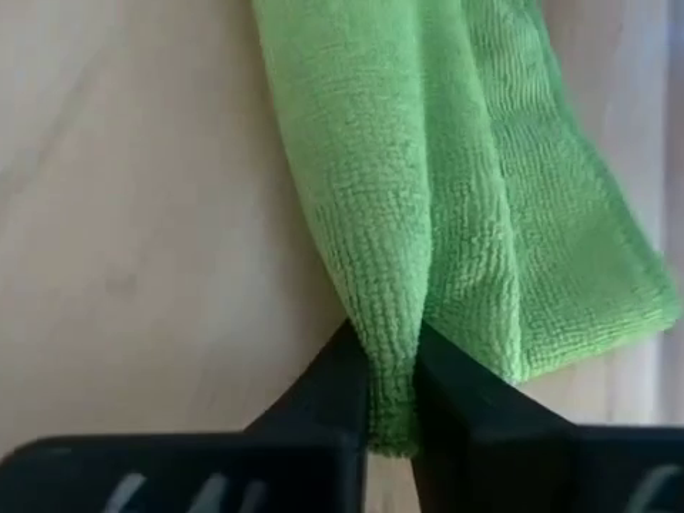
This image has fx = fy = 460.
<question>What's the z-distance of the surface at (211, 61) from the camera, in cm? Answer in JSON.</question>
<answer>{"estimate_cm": 11.2}</answer>
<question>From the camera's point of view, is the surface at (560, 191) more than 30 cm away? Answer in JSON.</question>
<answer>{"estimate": false}</answer>
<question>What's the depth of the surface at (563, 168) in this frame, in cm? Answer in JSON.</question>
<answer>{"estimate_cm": 13.0}</answer>
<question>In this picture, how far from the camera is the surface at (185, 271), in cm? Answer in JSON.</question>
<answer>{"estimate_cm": 9.7}</answer>
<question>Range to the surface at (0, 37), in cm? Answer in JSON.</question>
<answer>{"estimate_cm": 9.8}</answer>
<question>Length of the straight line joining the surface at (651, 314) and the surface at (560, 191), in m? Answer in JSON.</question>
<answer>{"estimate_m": 0.039}</answer>
